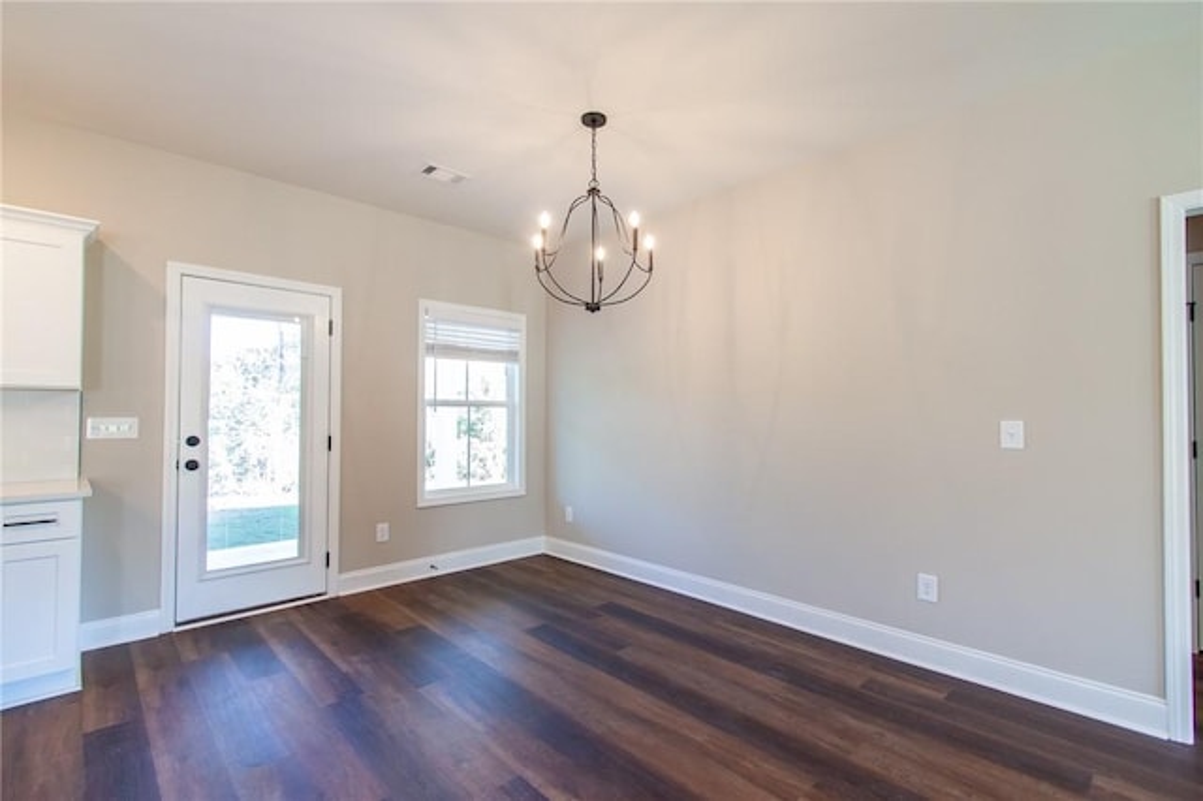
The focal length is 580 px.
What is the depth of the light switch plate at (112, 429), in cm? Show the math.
Endpoints: (85, 428), (138, 428)
Actual size ~ 30.0 cm
Size in the image = 138 - 85 = 53 px
Depth = focal length * actual size / size in the image = 580 * 30.0 / 53 = 328.3 cm
